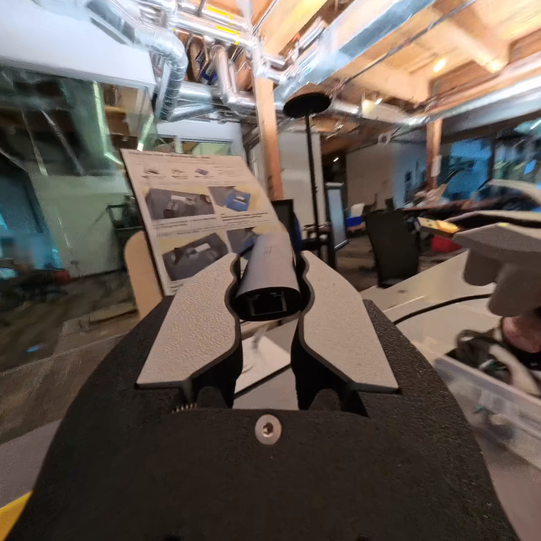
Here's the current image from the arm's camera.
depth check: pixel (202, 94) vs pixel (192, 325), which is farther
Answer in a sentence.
That would be pixel (202, 94).
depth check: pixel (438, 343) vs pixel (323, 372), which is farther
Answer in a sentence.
That would be pixel (438, 343).
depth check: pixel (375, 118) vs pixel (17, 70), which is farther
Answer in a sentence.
That would be pixel (375, 118).
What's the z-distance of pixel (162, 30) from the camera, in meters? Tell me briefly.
Somewhere near 2.03 metres.
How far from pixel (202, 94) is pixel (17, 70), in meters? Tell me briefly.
approx 1.81 metres
